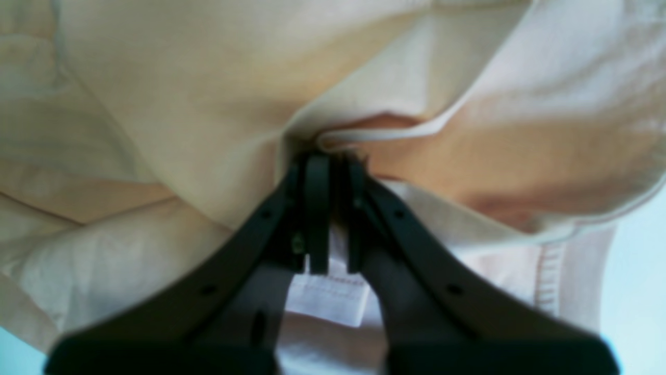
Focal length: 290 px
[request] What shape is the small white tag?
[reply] Roughly rectangular
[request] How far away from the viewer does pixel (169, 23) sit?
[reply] Around 126mm.
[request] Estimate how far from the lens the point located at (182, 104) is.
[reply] It's roughly 131mm from the lens.
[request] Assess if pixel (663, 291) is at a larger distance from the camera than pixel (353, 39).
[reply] yes
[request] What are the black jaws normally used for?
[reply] Grasping and holding things
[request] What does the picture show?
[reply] A black gripper is over a crumpled beige cloth item that lies on a pale blue surface.
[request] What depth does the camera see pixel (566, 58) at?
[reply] Its depth is about 119mm.
